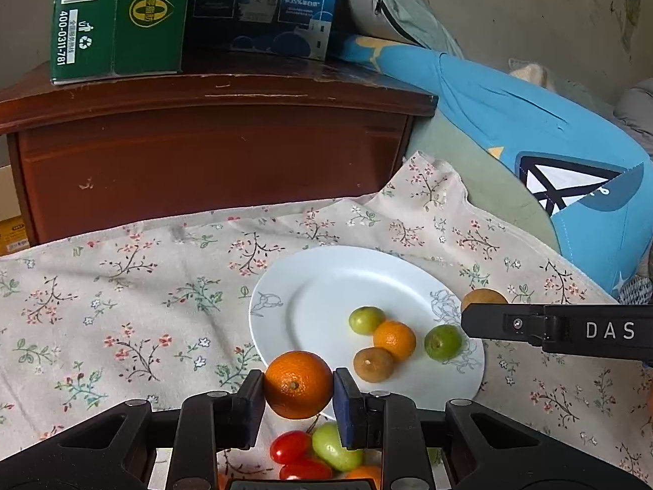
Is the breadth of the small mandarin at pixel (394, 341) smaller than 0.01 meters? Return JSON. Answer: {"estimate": false}
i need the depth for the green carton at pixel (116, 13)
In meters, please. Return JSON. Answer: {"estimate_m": 0.204}
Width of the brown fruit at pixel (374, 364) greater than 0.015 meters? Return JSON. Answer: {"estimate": true}
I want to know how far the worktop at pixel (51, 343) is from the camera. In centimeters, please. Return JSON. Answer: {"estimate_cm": 24.3}
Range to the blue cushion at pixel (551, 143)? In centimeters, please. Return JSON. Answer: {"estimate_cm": 28.4}
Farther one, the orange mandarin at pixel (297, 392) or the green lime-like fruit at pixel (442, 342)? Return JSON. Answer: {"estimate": "green lime-like fruit"}
